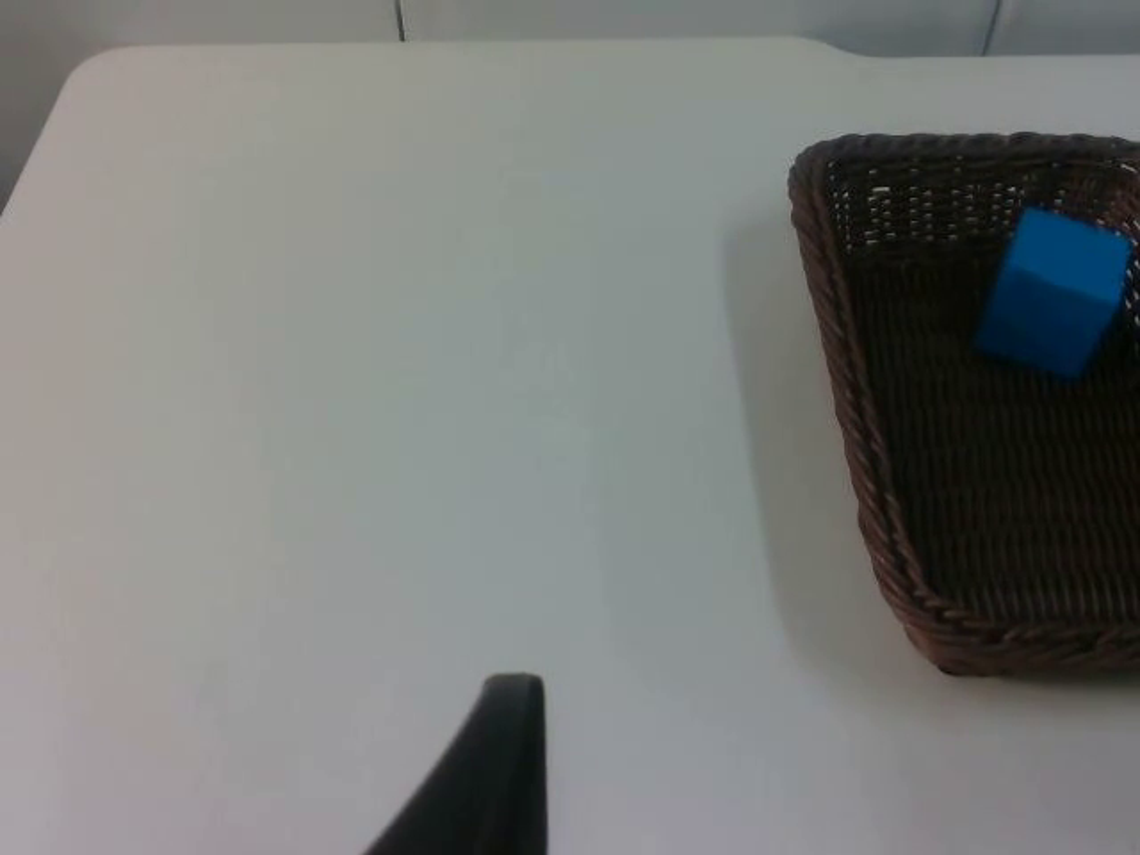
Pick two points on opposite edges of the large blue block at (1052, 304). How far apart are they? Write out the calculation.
Real size ≈ 7.0 cm
Edge pixels: (1031, 367), (1081, 222)
Size in the image = √((1081 - 1031)² + (367 - 222)²) = 153 px
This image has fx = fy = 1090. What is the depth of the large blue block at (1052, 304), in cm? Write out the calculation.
Distance = focal length × real size / size in the image = 1090 × 7.0 / 153 = 49.9 cm
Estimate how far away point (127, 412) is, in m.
0.53
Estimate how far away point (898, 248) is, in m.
0.58
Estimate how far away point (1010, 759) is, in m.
0.41
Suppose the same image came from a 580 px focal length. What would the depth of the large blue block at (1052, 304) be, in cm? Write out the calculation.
Distance = focal length × real size / size in the image = 580 × 7.0 / 153 = 26.5 cm
